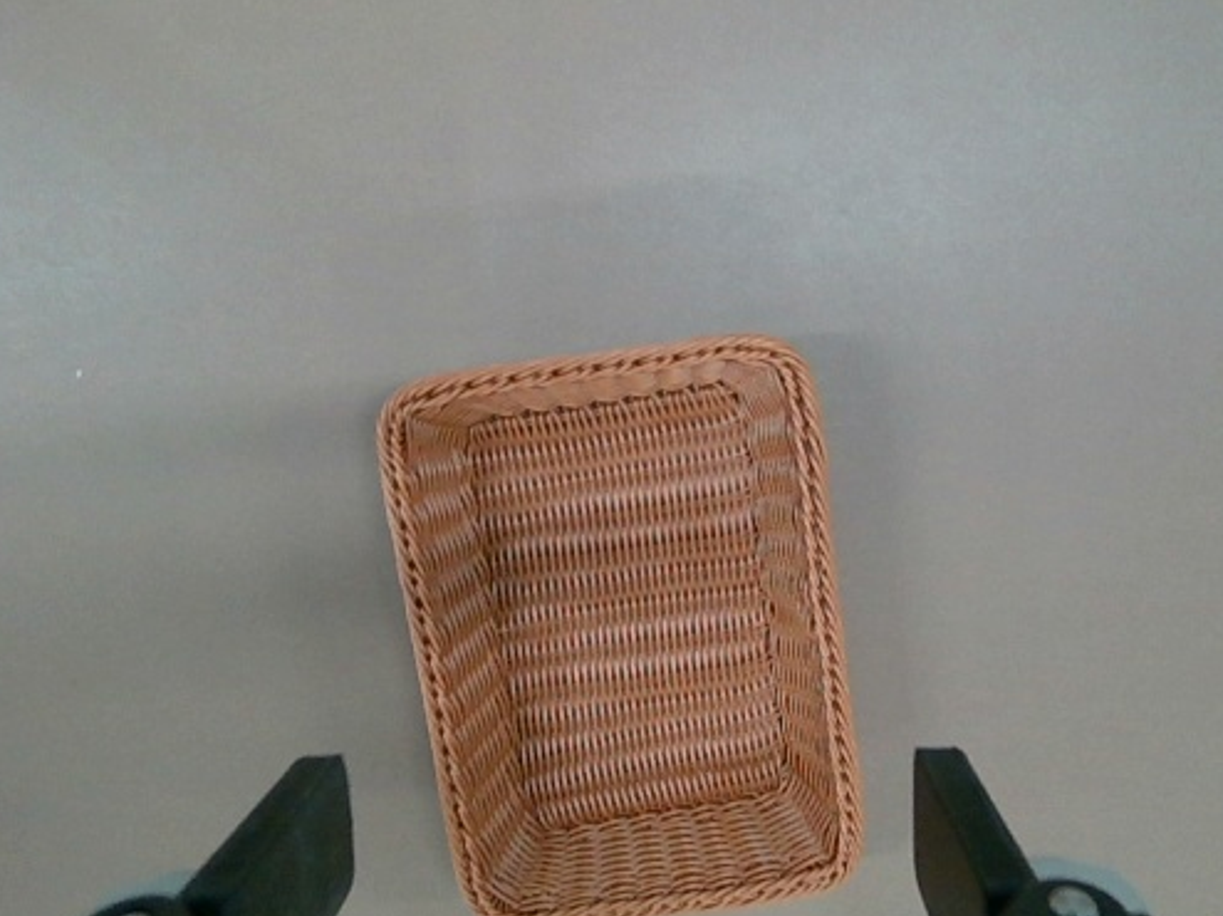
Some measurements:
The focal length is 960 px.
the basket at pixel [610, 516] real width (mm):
239
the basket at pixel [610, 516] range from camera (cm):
58.9
